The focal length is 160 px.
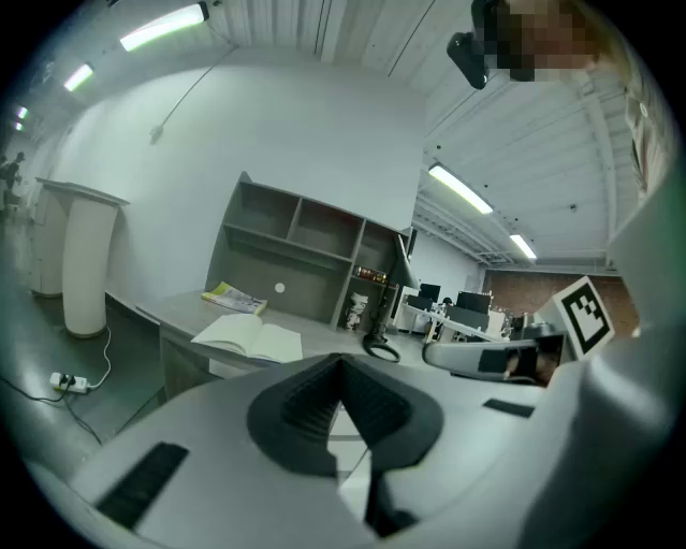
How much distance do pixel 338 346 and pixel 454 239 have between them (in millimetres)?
4416

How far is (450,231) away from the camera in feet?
11.521

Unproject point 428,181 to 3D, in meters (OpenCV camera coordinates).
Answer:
(1.420, -1.544, 2.286)

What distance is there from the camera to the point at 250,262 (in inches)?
29.50

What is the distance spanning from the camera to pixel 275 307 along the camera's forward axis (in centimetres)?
78.8

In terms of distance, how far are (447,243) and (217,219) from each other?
15.255ft

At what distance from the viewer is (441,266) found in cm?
380.6

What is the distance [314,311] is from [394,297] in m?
0.416

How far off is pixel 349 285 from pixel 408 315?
3.504 metres

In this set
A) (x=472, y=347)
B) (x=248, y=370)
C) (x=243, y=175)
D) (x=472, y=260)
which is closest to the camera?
(x=472, y=347)

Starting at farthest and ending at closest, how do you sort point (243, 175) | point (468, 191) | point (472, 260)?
point (472, 260), point (468, 191), point (243, 175)

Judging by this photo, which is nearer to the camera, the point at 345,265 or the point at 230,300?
the point at 230,300

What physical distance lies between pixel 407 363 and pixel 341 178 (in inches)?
37.81

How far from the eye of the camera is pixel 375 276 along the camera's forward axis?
0.728 meters

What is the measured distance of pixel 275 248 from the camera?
29.78 inches

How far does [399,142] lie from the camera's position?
91.9cm

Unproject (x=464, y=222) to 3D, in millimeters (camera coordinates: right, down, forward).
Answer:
(2649, -1127, 2985)

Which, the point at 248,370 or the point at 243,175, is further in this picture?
the point at 243,175

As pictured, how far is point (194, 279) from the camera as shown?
0.687 m

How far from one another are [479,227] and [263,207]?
4.148m

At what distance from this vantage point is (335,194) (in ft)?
2.744

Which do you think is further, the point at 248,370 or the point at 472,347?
the point at 248,370

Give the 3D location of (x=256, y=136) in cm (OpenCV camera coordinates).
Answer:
(-50.3, -80.5, 70.5)
